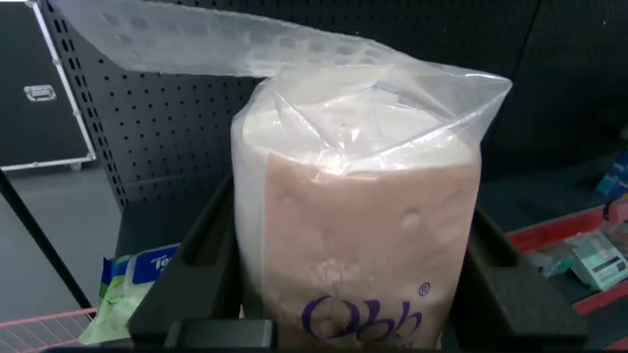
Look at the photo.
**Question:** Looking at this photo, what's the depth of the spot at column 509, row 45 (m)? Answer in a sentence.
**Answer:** Relative to the camera, the spot at column 509, row 45 sits at a depth of 0.729 metres.

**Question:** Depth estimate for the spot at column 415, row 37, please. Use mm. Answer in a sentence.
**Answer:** Relative to the camera, the spot at column 415, row 37 sits at a depth of 637 millimetres.

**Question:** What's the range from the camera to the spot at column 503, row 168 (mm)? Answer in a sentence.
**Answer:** The distance between the lens and the spot at column 503, row 168 is 762 millimetres.

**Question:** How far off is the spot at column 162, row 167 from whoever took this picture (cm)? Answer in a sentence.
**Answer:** The distance from the camera to the spot at column 162, row 167 is 58.6 centimetres.

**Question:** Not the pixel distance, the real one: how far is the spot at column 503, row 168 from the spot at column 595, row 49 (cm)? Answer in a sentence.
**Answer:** The real-world distance between the spot at column 503, row 168 and the spot at column 595, row 49 is approximately 41.2 centimetres.

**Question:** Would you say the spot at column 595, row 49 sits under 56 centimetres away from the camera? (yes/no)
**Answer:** No.

